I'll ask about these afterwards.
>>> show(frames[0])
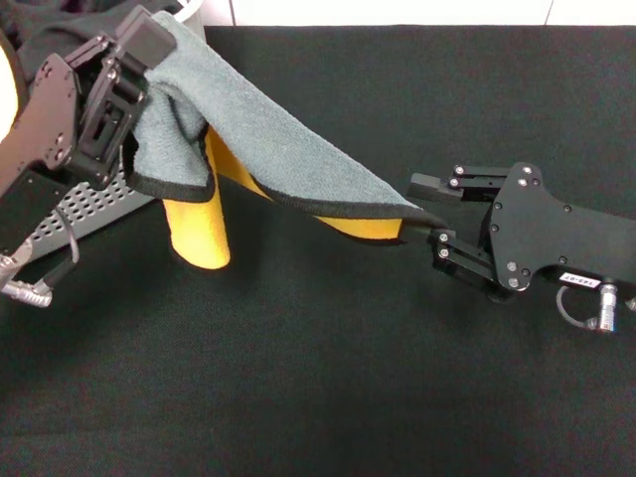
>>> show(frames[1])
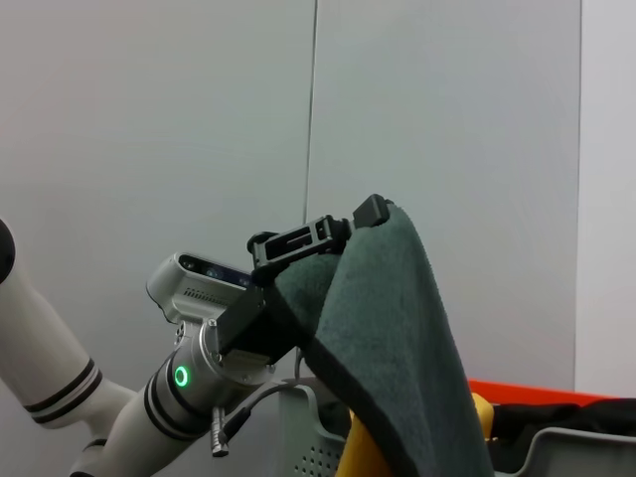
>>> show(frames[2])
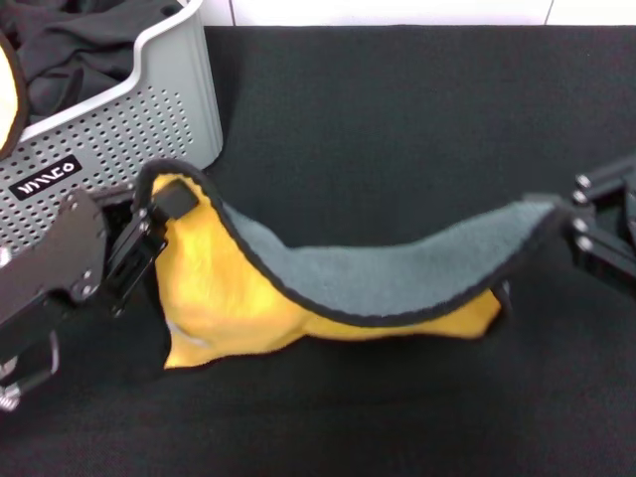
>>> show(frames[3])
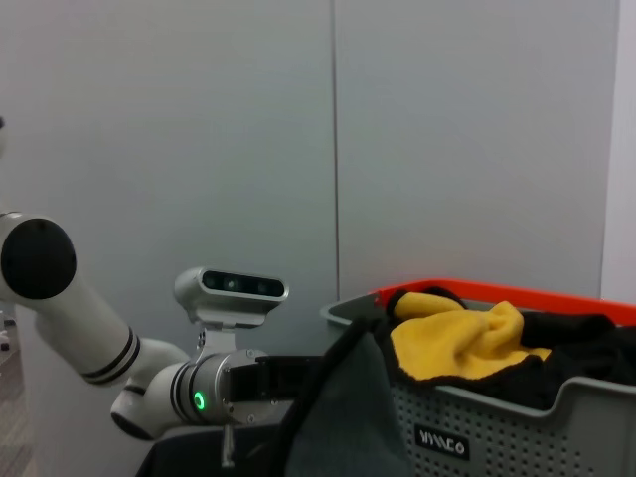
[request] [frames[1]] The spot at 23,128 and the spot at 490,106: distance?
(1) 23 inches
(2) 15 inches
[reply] 1
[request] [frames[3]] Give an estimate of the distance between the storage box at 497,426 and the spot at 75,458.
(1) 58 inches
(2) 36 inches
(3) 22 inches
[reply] 3
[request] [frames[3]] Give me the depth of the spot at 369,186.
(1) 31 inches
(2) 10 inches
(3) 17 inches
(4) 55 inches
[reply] 1
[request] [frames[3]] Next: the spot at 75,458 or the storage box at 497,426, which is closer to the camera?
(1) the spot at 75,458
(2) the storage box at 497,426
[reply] 2
